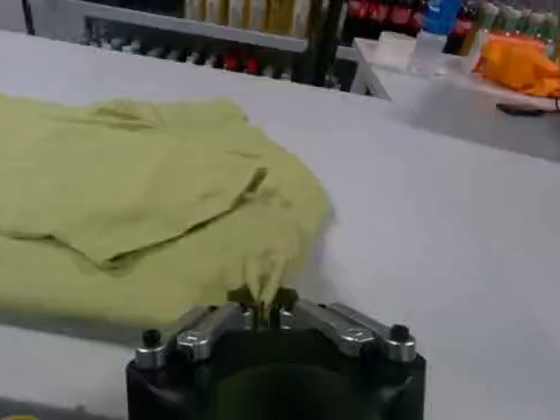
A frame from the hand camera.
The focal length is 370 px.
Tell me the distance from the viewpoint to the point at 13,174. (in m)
The z-distance from the camera to the point at 13,174 is 0.302 m.
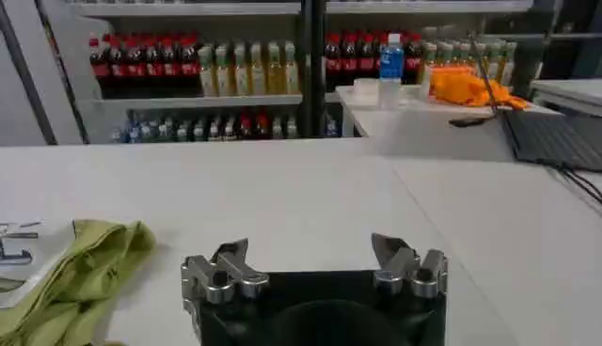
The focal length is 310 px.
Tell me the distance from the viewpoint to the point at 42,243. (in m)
The z-distance from the camera to the point at 42,243 is 0.373 m.
